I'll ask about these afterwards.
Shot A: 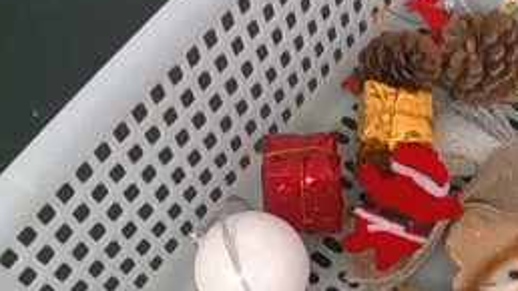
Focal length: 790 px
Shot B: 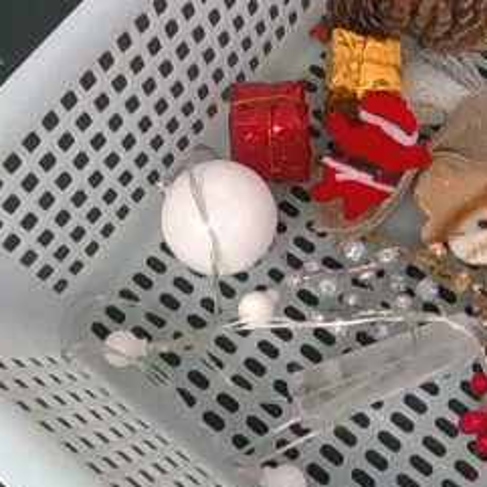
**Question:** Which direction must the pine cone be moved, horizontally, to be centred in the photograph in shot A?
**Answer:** left

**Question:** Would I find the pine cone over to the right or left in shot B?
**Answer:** right

